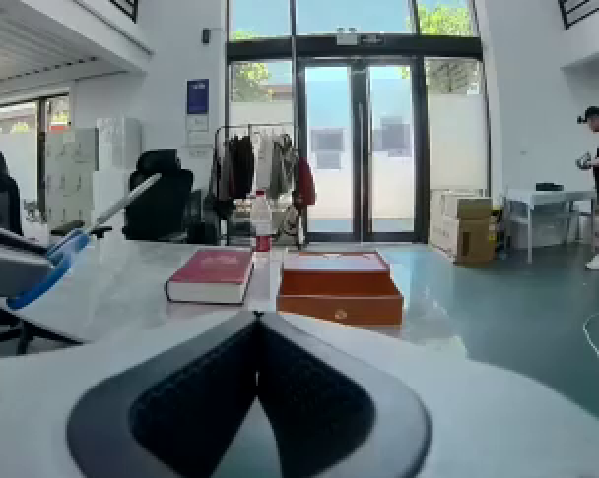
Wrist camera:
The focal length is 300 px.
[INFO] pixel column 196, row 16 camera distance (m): 3.00
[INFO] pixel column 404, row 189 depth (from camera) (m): 3.76
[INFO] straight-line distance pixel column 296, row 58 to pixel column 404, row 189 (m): 2.22
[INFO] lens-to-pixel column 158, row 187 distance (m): 1.88
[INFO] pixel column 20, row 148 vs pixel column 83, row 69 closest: pixel column 83, row 69
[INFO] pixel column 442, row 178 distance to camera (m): 3.73
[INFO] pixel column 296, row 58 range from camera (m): 3.34
